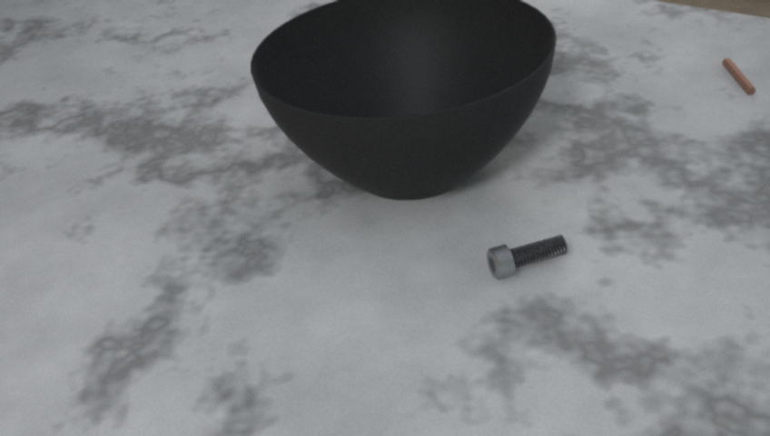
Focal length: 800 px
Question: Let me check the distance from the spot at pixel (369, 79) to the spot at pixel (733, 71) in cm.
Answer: 18.5 cm.

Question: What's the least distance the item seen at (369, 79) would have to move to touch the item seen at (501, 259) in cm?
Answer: 3.6 cm.

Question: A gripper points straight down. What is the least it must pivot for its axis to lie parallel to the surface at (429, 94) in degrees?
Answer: 40°.

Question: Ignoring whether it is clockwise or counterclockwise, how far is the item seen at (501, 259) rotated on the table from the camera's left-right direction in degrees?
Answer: 17°.

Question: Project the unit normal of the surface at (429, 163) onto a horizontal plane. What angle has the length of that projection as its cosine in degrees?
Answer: 27°.

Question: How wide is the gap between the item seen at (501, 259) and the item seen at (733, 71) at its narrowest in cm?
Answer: 15.3 cm.

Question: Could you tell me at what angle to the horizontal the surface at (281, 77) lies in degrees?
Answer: 68°.

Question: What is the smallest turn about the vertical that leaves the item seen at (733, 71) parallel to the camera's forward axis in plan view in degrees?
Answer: 3°.

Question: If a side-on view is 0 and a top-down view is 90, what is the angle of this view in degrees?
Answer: 36°.

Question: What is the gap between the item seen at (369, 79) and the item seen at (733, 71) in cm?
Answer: 11.5 cm.

